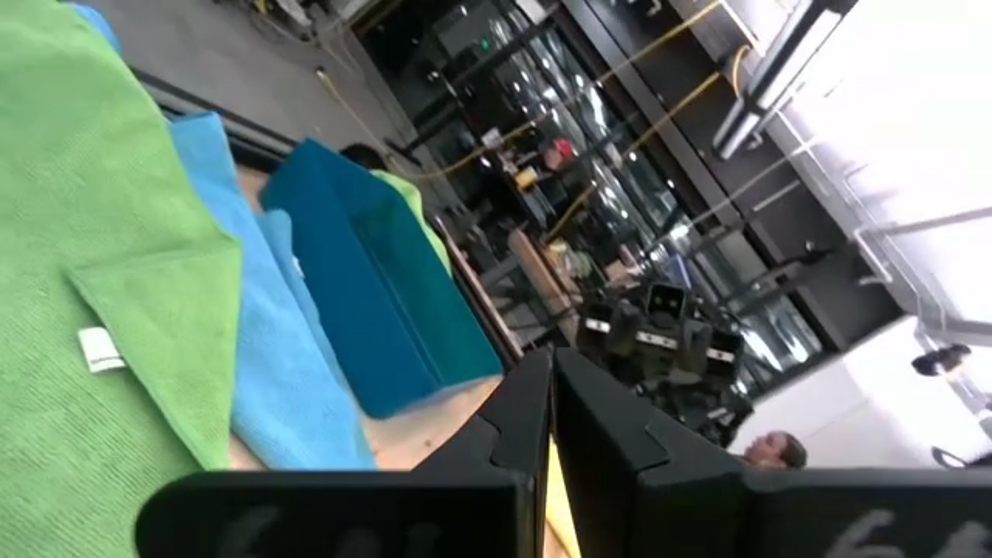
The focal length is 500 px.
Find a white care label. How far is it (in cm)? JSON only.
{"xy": [101, 354], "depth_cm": 22.7}
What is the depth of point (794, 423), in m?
3.977
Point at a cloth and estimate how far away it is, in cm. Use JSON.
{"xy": [121, 261], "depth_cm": 25.7}
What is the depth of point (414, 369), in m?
0.374
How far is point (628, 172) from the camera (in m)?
4.447
